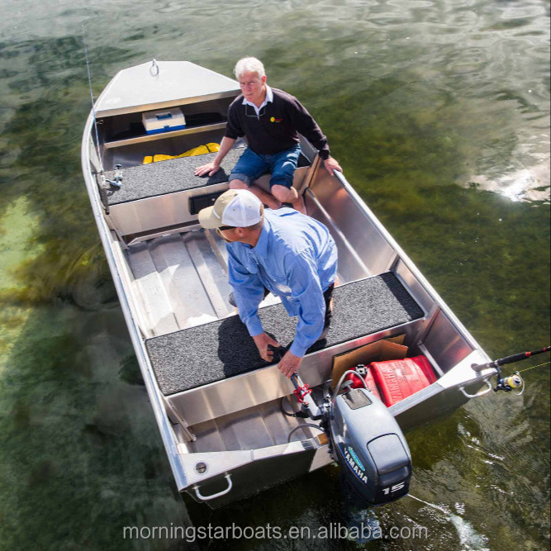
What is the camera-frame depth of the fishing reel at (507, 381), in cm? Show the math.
Opposite edges: (494, 388), (524, 388)
True span across the view: about 16.9 cm
Span in pixels = 524 - 494 = 30 px
Focal length: about 450 px
Distance from the camera = focal length * true span / span in pixels = 450 * 16.9 / 30 = 253.5 cm
